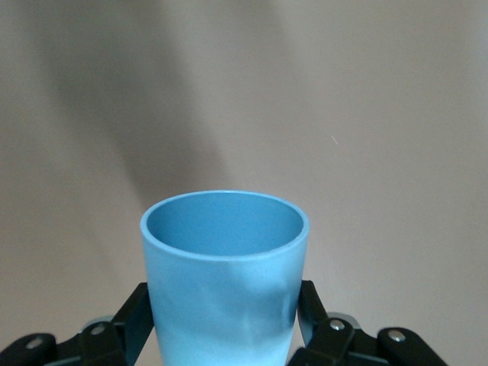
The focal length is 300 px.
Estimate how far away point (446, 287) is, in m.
0.347
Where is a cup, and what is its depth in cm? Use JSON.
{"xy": [249, 289], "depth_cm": 11.4}
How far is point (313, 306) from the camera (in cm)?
12.5
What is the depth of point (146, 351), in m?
0.322
